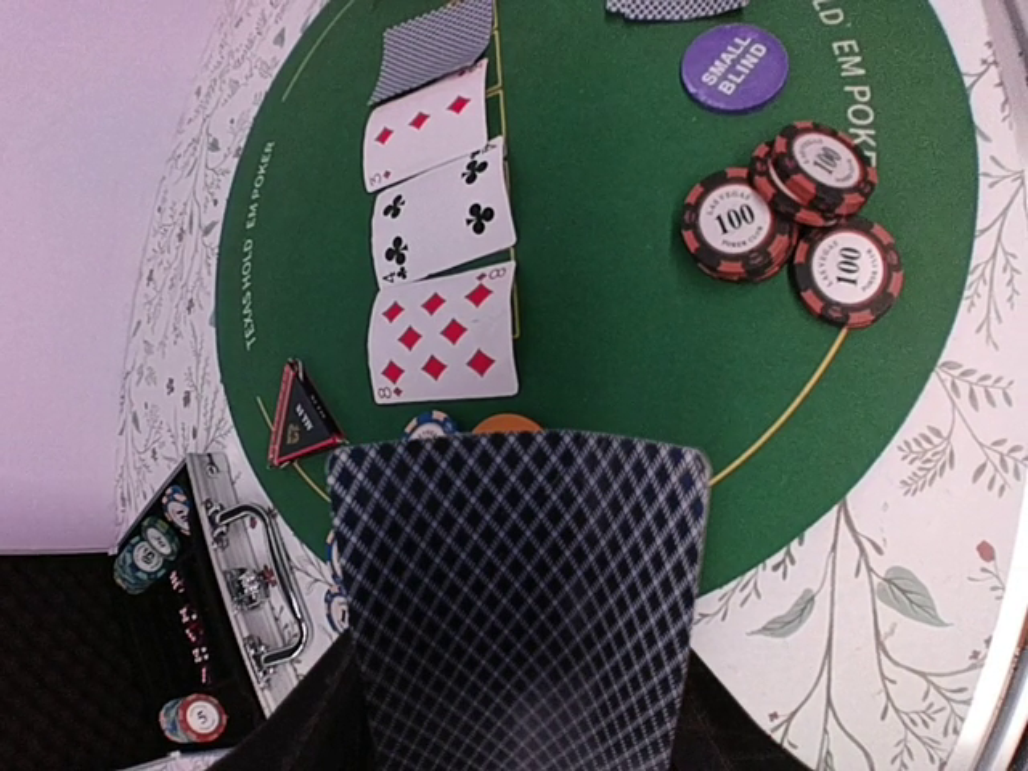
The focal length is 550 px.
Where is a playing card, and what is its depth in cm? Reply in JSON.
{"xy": [440, 341], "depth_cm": 24.9}
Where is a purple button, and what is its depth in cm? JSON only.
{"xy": [736, 63], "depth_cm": 18.9}
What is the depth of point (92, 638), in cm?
34.6
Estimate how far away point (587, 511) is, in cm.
6.9
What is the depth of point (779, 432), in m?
0.176
